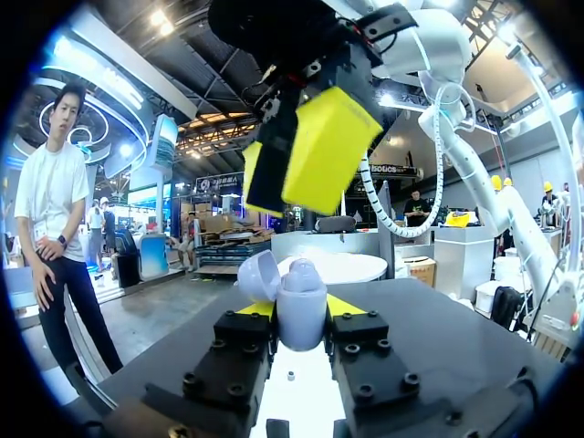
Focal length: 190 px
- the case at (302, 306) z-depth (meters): 0.07
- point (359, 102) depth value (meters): 0.07
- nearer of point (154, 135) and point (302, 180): point (302, 180)
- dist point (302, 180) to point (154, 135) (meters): 3.55
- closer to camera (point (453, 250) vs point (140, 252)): point (453, 250)
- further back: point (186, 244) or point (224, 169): point (224, 169)
